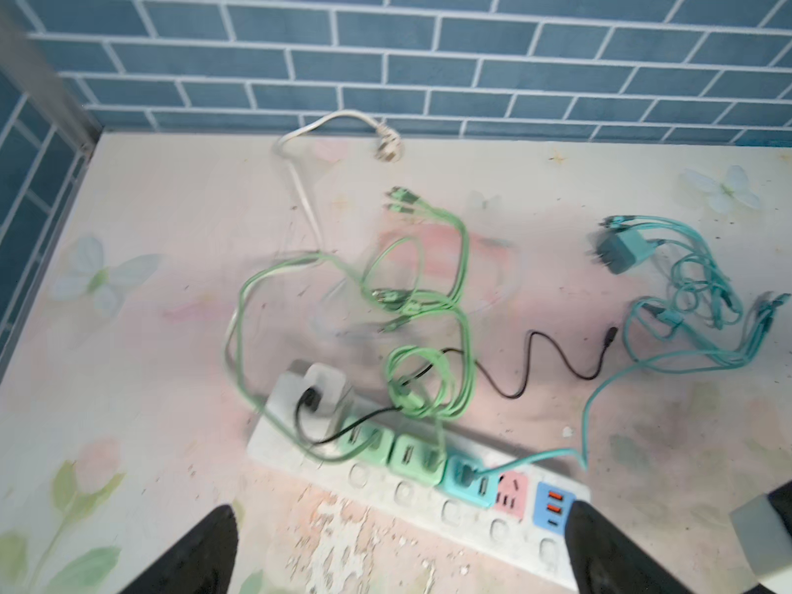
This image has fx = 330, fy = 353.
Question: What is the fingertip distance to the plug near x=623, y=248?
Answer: The gap is 43.8 cm.

